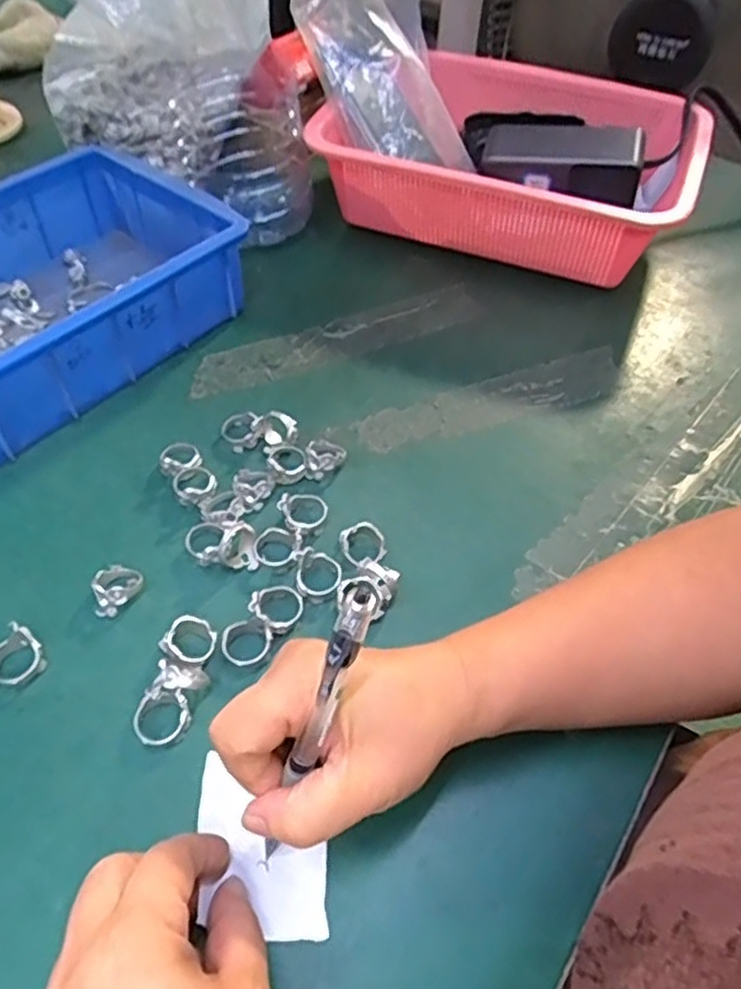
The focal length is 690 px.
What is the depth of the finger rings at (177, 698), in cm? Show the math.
Opposite edges: (187, 665), (148, 747)
Real size ≈ 4.3 cm
Size in pixels = √((187 - 148)² + (747 - 665)²) = 91 px
Depth = focal length × real size / size in pixels = 690 × 4.3 / 91 = 32.6 cm
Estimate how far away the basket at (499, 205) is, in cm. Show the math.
Opposite edges: (315, 114), (696, 208)
Real size ≈ 33.9 cm
Size in pixels = √((696 - 315)² + (208 - 114)²) = 392 px
Depth = focal length × real size / size in pixels = 690 × 33.9 / 392 = 59.7 cm
